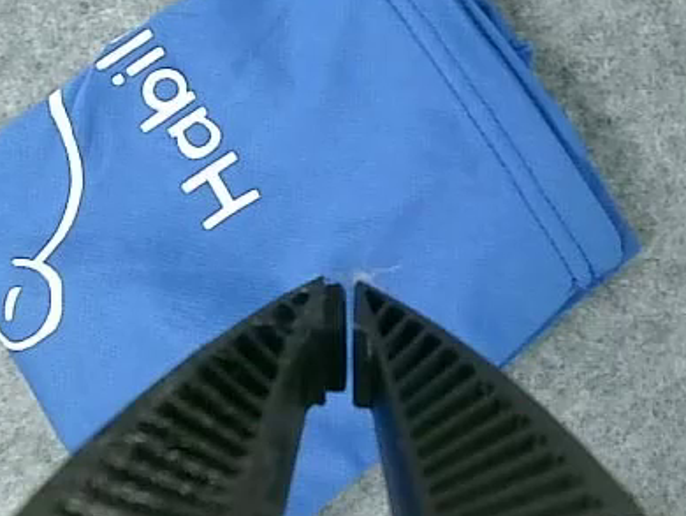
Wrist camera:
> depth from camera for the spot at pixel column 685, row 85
24 centimeters
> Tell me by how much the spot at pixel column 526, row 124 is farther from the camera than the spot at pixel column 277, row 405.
12 centimeters
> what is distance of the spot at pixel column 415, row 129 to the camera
23 centimeters
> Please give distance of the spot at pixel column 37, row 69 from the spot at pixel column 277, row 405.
20 centimeters
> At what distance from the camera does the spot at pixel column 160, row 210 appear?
24 centimeters
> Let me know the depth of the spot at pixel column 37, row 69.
27 centimeters
